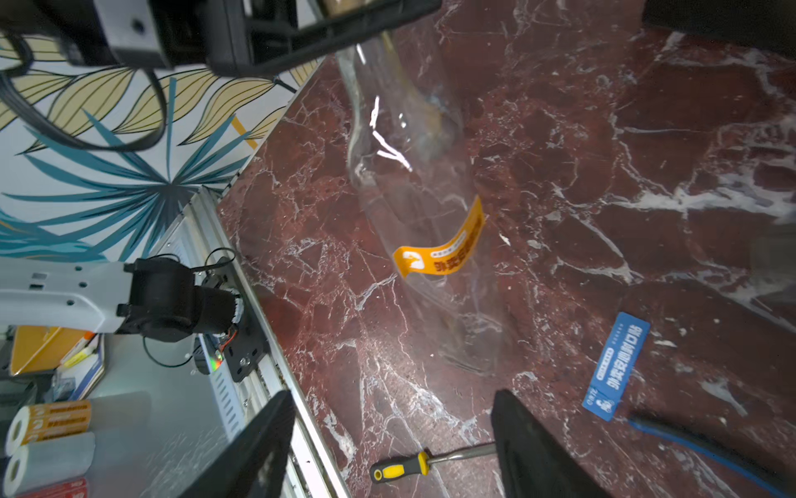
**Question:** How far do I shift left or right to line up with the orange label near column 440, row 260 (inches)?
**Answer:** 1 in right

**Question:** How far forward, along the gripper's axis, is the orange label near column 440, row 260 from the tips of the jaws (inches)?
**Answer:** 3 in

